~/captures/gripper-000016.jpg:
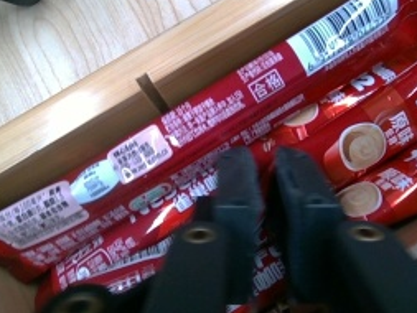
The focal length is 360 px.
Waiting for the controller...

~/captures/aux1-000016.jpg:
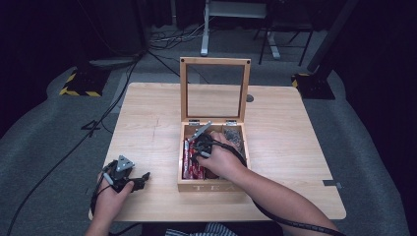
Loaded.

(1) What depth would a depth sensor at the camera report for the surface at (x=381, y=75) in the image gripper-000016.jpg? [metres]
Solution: about 0.107 meters
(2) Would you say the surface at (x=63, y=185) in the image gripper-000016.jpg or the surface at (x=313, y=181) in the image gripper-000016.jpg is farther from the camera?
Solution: the surface at (x=63, y=185) in the image gripper-000016.jpg
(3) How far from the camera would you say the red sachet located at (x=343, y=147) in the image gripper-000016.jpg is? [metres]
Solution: about 0.099 meters
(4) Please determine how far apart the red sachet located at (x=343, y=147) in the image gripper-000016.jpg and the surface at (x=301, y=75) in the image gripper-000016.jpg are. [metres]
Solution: about 0.024 meters
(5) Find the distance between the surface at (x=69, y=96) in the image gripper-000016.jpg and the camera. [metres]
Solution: about 0.096 meters
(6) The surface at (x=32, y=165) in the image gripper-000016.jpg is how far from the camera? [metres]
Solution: about 0.098 meters
